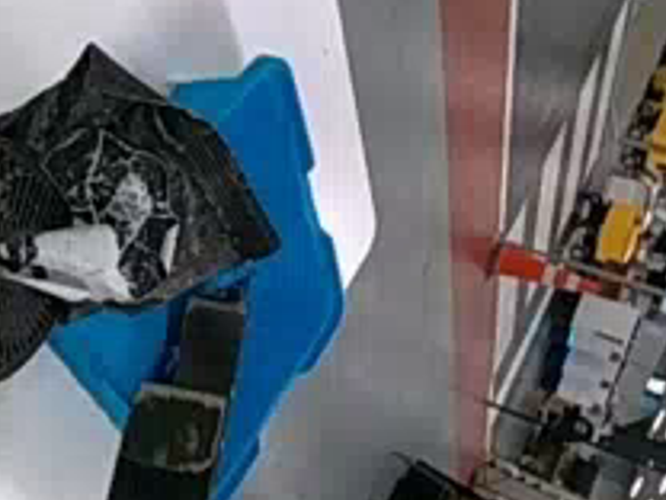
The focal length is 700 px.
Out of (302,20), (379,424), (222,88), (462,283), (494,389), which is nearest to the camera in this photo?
(222,88)

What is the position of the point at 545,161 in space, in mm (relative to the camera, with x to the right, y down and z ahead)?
(1722, -718, 5800)

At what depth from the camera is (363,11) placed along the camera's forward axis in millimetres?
2363

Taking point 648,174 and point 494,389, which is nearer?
point 494,389

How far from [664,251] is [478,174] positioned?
6.628m

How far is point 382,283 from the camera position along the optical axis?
11.085 ft

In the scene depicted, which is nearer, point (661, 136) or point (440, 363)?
point (440, 363)

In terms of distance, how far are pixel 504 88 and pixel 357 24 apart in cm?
198.4

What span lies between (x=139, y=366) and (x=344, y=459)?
3.393 meters

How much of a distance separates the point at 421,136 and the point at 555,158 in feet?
10.701

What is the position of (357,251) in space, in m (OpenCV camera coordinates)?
(0.027, 0.002, 0.852)

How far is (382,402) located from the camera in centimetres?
395.1

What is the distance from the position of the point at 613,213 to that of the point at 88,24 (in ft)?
28.420

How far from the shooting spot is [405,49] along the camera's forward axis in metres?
2.762

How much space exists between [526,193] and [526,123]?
859mm

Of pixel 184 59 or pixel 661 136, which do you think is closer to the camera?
pixel 184 59

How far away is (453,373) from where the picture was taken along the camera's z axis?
17.410 feet

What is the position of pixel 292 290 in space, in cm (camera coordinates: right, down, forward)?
(-3.8, 3.7, 63.3)

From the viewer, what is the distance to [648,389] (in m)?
9.256

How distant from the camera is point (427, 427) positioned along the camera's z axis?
5161 mm

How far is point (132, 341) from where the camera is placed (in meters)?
0.465

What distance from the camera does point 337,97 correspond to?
0.694 metres

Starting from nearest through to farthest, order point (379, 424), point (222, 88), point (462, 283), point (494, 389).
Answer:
point (222, 88)
point (379, 424)
point (462, 283)
point (494, 389)
